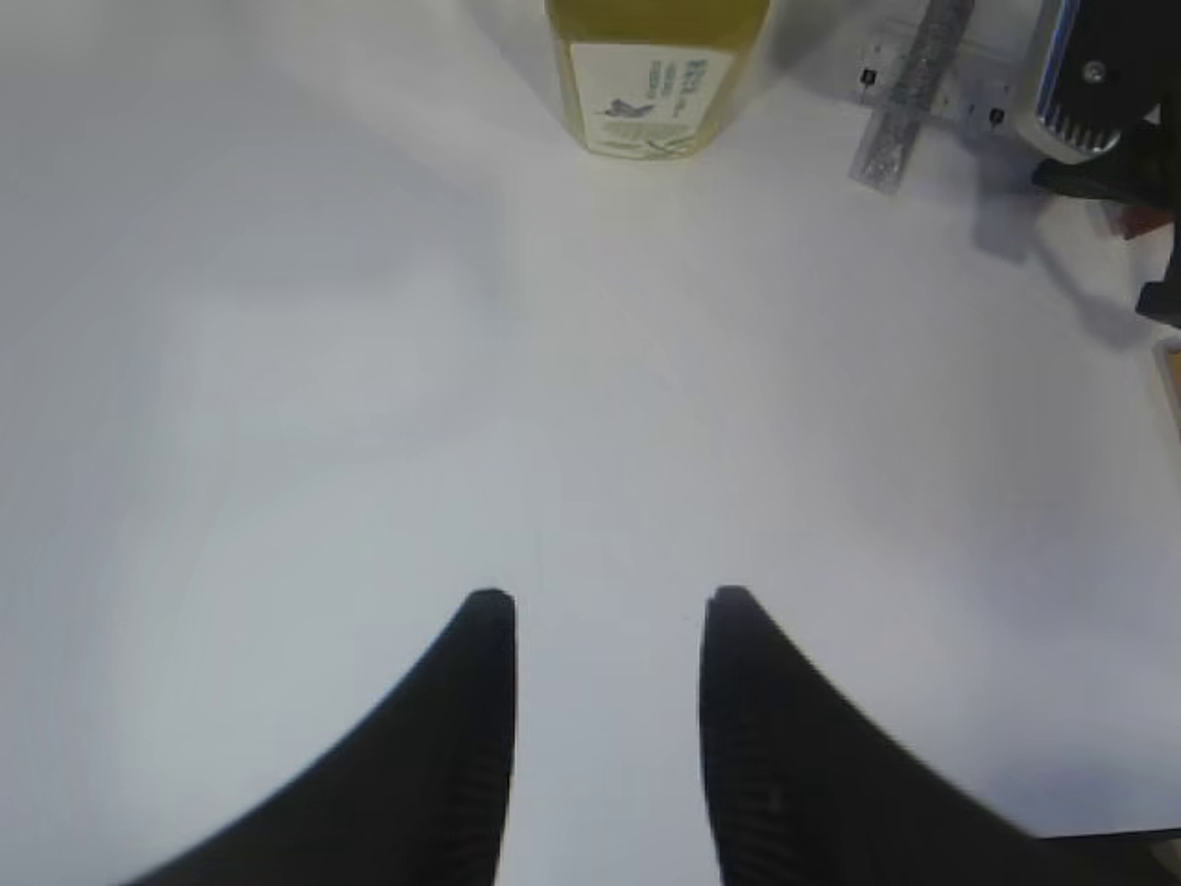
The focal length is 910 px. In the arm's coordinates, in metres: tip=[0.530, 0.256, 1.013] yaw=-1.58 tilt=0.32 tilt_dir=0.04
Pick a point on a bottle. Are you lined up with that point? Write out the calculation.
Bottle: pixel (650, 65)
Where the gripper would land: (608, 464)
Error right in the image: about 0.010 m
Error up in the image: about 0.120 m
Image right, in the arm's axes = (cos(yaw), sin(yaw)) = (cos(-1.58), sin(-1.58)) = (-0.009, -1.000)
Image up, in the arm's axes = (-sin(yaw), cos(yaw)) = (1.000, -0.009)
Move = error right * image right + error up * image up = 0.010 * (-0.009, -1.000) + 0.120 * (1.000, -0.009) = (0.120, -0.011) m
Target = tip + move = (0.530, 0.256) + (0.120, -0.011) = (0.650, 0.245) m
Length of the move = sqrt(0.120^2 + (-0.011)^2) = 0.121 m
Lined up (within 0.02 m)? 0.121 >= 0.02, so no
